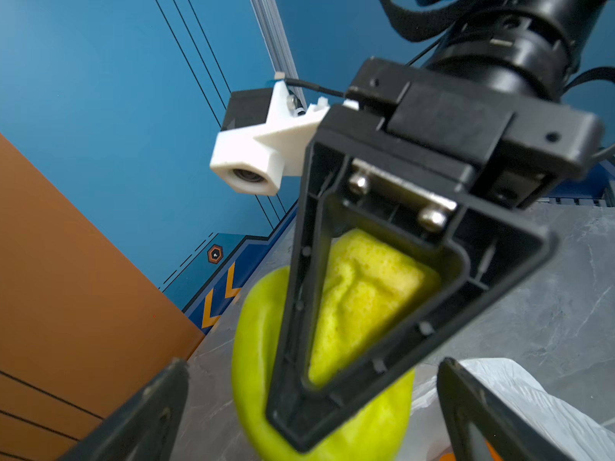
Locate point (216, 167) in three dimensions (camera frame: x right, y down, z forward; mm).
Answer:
(-47, -30, 134)

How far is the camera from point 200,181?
0.593 meters

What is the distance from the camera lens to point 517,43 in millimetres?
89

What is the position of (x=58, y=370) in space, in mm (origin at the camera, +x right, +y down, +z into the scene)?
(-396, 210, 424)

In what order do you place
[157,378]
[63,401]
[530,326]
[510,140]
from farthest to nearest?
[63,401] > [530,326] > [157,378] > [510,140]

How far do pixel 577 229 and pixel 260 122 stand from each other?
65.6 cm

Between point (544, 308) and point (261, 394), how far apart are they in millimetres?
525

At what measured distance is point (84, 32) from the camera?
407mm

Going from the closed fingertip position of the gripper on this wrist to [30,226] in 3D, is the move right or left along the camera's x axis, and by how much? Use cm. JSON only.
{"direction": "left", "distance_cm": 40.0}

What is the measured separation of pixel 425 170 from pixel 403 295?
3.3 centimetres

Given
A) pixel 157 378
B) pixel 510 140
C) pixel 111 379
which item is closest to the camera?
pixel 510 140

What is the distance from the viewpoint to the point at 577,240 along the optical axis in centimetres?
47.3

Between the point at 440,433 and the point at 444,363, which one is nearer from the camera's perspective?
the point at 444,363

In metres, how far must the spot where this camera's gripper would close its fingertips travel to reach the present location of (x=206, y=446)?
0.480

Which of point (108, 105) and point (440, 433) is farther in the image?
point (108, 105)

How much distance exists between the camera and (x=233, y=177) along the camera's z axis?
14.2 cm

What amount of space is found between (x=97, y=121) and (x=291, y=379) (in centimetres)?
53.4

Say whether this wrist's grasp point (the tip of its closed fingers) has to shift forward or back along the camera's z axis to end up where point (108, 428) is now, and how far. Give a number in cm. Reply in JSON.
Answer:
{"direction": "back", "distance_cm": 2.9}

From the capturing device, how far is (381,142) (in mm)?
72

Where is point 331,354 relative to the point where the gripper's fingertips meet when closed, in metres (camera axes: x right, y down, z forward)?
(0.006, -0.013, -0.014)

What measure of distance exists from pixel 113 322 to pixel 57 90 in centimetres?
36.4

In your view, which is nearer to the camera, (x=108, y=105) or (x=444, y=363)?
(x=444, y=363)

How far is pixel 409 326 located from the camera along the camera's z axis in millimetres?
68

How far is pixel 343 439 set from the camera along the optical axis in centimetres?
8.3

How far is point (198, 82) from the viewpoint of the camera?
1.851 ft

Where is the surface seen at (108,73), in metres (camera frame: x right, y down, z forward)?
(-0.333, -0.248, 0.437)

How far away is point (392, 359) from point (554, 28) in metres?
0.121
